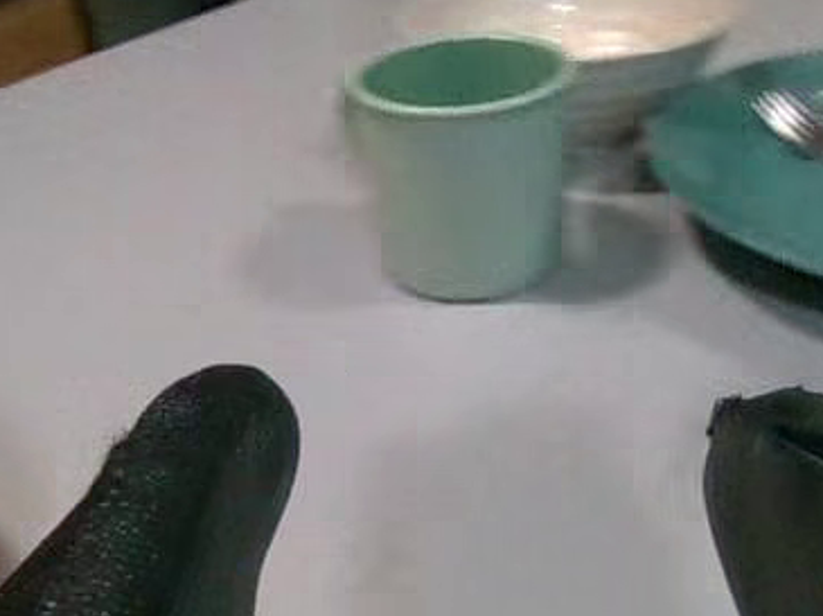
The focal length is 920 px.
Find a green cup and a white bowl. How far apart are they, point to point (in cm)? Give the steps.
Green cup: pixel (454, 120), depth ≈ 30.2 cm
White bowl: pixel (639, 25), depth ≈ 47.8 cm
Gap across the image ≈ 14.1 cm
Depth gap = 47.8 − 30.2 = 17.6 cm
Straight-line distance = √(gap across the image² + depth gap²) = √(14.1² + 17.6²) = 22.6 cm
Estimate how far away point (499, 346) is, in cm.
32.5
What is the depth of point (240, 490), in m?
0.082
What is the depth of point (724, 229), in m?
0.316
